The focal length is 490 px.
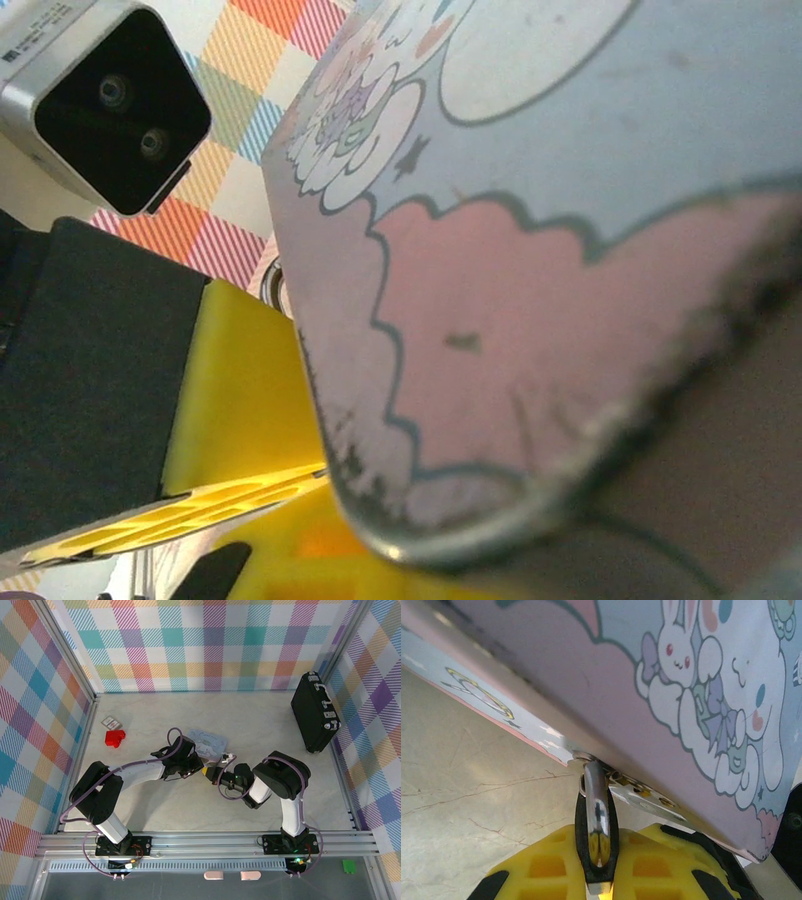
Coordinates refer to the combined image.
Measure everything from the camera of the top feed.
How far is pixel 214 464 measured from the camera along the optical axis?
0.238ft

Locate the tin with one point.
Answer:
(540, 251)

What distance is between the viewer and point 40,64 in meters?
0.100

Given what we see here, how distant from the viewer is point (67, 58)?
10.1 cm

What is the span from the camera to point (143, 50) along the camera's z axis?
114 mm

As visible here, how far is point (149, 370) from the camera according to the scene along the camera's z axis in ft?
0.249

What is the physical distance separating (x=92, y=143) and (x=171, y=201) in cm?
55.4

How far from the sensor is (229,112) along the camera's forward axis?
642 millimetres

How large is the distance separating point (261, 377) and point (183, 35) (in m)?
0.681

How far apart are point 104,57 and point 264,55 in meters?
0.626

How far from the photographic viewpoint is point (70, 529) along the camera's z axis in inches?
2.73

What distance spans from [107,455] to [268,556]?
3.0 centimetres

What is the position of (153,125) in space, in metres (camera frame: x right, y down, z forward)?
(-0.063, -0.046, 0.127)

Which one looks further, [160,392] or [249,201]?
[249,201]

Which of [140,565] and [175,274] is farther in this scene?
[140,565]

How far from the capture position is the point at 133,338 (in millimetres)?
78

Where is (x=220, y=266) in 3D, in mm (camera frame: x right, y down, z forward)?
(-230, -46, 649)

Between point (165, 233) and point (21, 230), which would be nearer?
point (21, 230)
